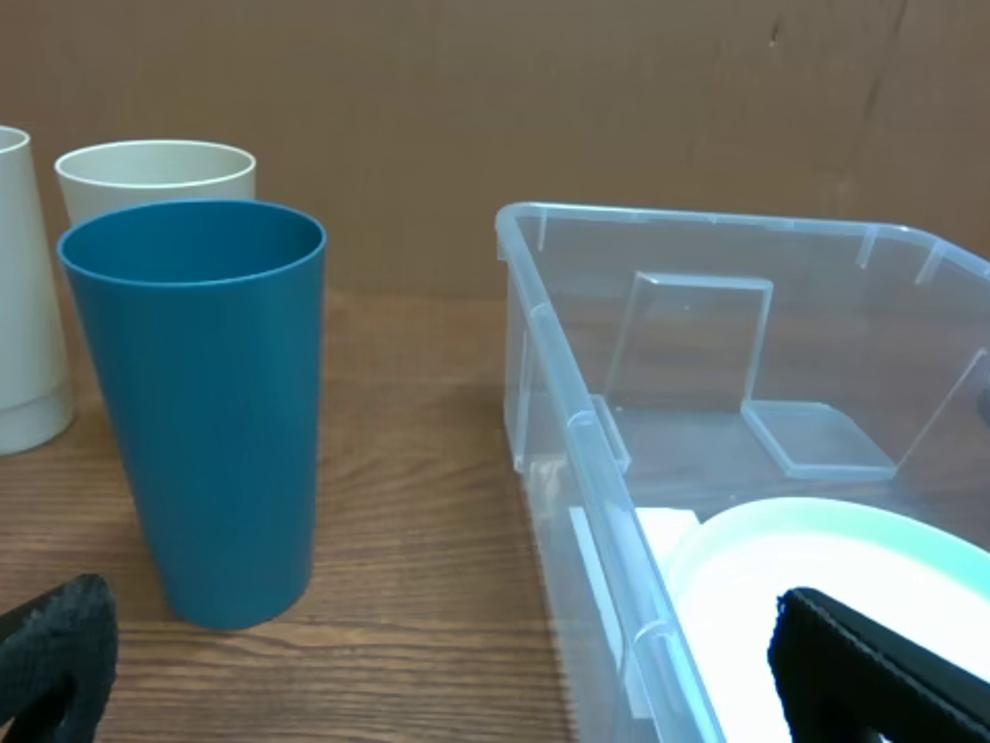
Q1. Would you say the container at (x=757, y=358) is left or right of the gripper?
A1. right

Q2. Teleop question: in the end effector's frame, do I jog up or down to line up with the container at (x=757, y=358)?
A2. down

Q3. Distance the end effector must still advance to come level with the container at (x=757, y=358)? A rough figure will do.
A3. 0.35 metres

